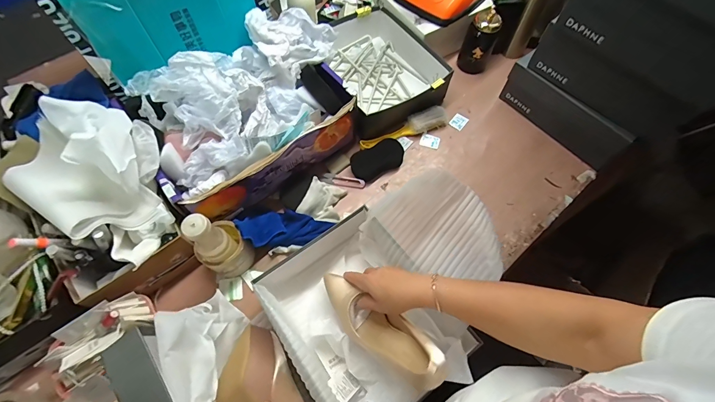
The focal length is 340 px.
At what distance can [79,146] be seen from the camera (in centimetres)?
50.4

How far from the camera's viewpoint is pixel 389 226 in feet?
1.97

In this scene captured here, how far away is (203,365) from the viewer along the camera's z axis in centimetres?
46.7

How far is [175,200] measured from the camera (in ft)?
1.89

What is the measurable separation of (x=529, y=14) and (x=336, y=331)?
87.7cm

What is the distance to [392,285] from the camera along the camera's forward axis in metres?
0.48

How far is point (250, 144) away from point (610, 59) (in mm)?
677

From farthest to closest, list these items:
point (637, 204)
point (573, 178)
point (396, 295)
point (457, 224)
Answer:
point (637, 204)
point (573, 178)
point (457, 224)
point (396, 295)

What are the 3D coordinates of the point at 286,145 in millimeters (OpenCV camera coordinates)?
(-134, -104, 634)

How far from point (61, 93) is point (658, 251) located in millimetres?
1764

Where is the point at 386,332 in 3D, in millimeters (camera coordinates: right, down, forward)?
(44, 203, 519)

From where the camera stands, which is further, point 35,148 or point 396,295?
point 35,148

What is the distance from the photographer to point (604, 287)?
138.1 cm

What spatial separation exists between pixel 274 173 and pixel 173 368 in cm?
38.0

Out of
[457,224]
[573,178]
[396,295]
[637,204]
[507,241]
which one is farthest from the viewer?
[637,204]

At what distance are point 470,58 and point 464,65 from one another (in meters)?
0.03

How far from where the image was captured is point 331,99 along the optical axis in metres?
0.70

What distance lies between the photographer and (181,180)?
62.1 centimetres

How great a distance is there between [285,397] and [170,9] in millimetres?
689

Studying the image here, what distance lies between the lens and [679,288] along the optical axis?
29.16 inches

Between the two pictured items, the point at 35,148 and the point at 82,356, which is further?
the point at 35,148

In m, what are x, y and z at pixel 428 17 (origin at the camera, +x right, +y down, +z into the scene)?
(0.175, -0.456, 0.838)

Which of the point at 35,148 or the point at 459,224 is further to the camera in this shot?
the point at 35,148
